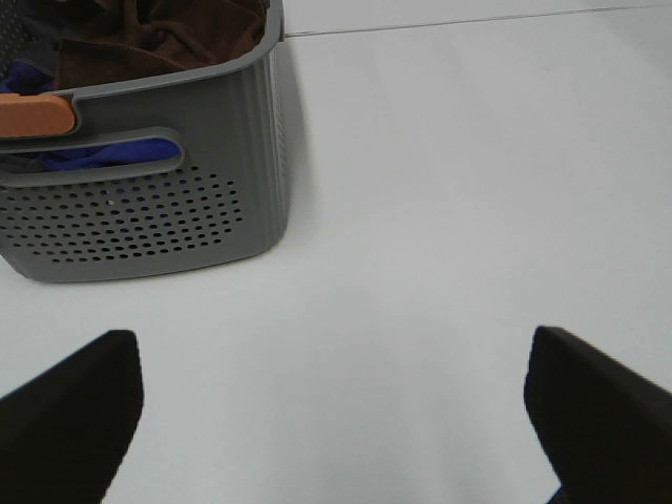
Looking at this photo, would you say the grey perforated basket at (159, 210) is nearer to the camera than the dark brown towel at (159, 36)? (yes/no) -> Yes.
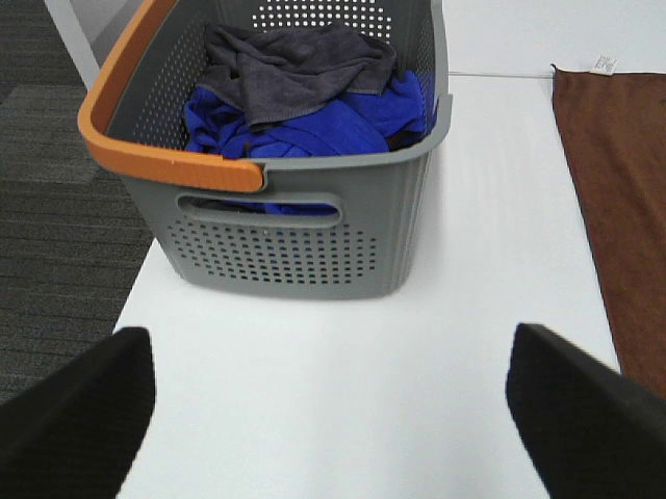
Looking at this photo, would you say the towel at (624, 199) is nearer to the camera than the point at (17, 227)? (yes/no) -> Yes.
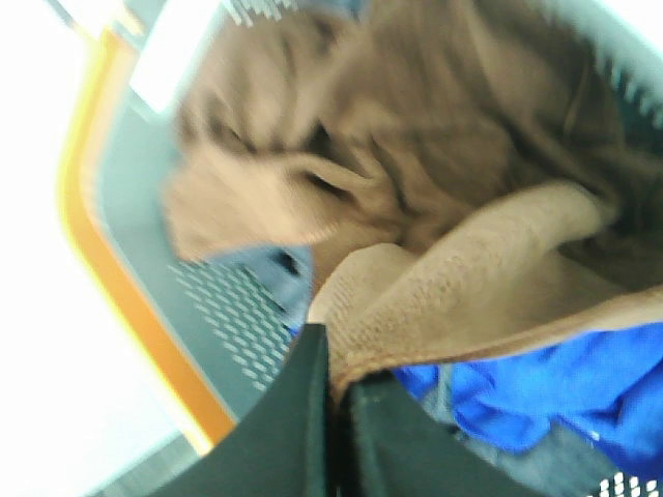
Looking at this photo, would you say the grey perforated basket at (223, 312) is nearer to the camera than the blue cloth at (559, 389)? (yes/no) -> No.
